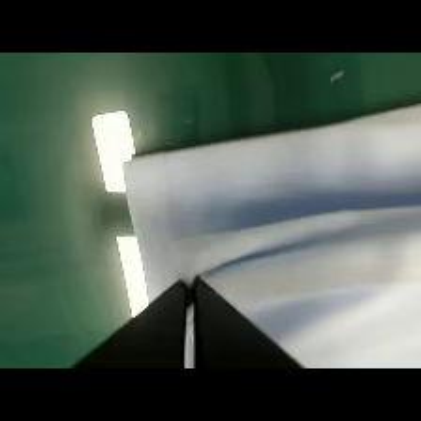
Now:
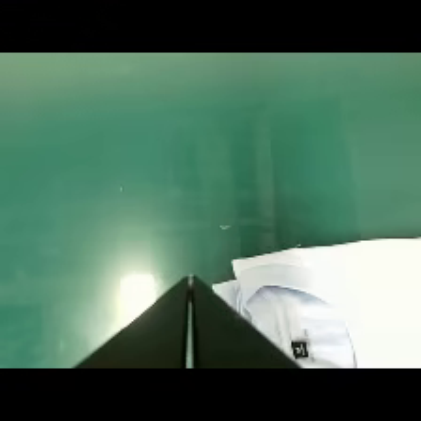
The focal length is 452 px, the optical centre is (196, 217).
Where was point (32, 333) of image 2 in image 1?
out of view
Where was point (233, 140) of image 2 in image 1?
out of view
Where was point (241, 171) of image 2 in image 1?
out of view
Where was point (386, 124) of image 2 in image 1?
out of view
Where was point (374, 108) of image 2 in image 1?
out of view
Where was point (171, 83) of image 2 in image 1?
out of view
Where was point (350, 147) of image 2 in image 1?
out of view
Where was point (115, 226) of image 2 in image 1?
out of view
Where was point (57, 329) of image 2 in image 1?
out of view
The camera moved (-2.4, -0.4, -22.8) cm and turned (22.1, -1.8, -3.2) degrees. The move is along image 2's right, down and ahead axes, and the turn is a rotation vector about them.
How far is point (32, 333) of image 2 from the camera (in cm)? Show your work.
Same point in image 1: out of view, so can't triangulate
Estimated depth ≈ 43.8 cm
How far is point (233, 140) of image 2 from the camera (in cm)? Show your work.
Same point in image 1: out of view, so can't triangulate
Estimated depth ≈ 47.4 cm
